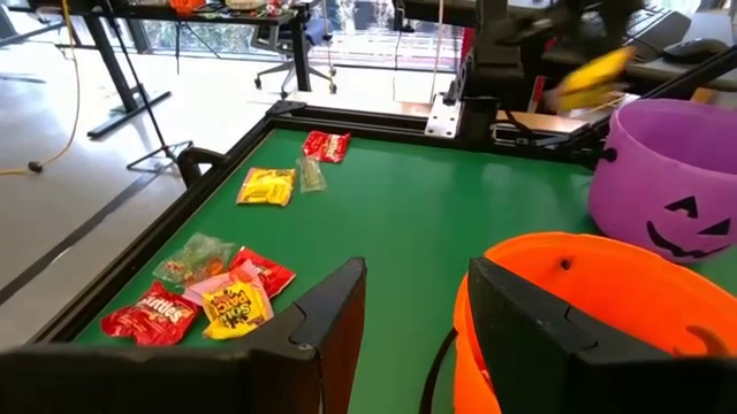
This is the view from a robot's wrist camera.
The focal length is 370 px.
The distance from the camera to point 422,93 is 2862 mm.
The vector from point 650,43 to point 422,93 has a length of 2152 mm.
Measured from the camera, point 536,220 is 478 mm away.
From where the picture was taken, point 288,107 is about 707 mm away.
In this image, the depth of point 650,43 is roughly 789 mm.
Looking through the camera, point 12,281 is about 1502 mm away.
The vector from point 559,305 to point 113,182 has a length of 2459 mm.
